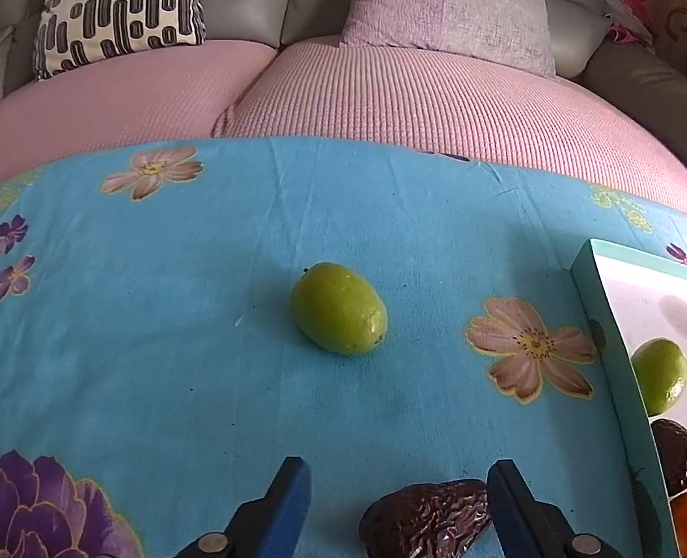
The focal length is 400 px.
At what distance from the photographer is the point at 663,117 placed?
57.0cm

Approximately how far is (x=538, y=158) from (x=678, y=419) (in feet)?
1.041

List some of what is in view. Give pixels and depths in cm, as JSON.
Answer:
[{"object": "wrinkled dark fruit", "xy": [424, 530], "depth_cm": 11.3}]

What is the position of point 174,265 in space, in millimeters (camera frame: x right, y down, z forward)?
(-103, -12, 230)

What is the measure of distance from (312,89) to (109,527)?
0.469 metres

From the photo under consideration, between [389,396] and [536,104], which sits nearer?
[389,396]

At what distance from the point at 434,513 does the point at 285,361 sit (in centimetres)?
10.2

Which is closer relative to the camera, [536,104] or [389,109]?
[389,109]

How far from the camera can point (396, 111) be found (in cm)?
42.0

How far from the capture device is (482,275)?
0.799ft

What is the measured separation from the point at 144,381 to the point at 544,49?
81.5cm

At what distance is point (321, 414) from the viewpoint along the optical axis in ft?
0.564

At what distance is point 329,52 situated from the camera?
597mm

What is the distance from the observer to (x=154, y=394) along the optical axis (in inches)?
6.79

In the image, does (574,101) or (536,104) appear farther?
(574,101)

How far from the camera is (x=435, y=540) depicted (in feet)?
0.365

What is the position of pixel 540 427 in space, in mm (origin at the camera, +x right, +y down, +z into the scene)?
(98, 71, 171)

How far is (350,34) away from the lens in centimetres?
61.9
